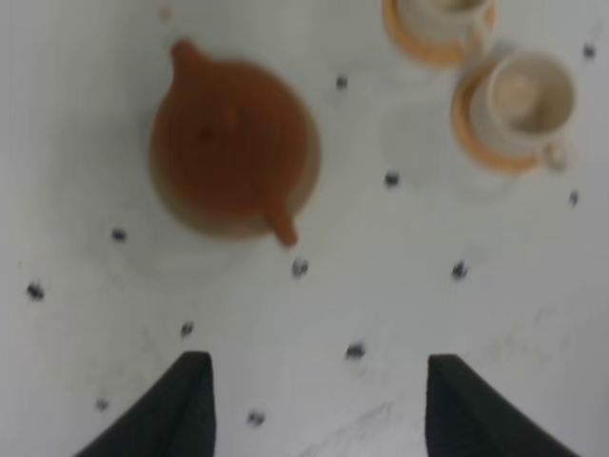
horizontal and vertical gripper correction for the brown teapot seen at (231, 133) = left 1.7 inches and up 0.2 inches
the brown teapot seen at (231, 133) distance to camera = 11.8 inches
